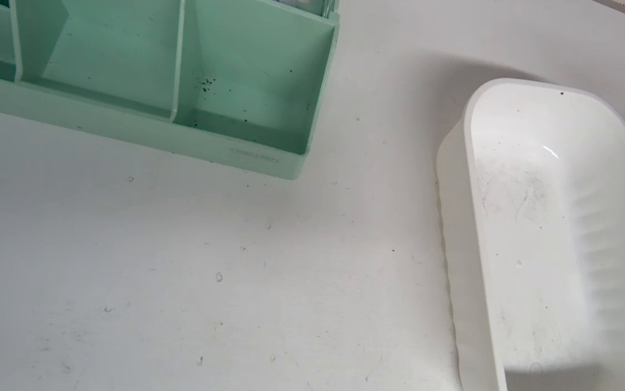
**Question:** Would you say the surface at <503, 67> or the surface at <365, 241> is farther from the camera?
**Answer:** The surface at <503, 67>.

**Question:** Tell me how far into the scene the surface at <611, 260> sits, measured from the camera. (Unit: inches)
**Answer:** 11.1 in.

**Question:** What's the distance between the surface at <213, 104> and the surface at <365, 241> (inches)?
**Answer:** 5.9 in.

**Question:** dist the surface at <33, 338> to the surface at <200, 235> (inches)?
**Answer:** 4.1 in.

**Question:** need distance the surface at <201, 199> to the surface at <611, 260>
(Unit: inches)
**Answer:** 12.9 in.

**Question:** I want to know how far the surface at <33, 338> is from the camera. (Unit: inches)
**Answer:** 9.3 in.

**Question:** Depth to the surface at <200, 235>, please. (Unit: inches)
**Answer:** 10.5 in.

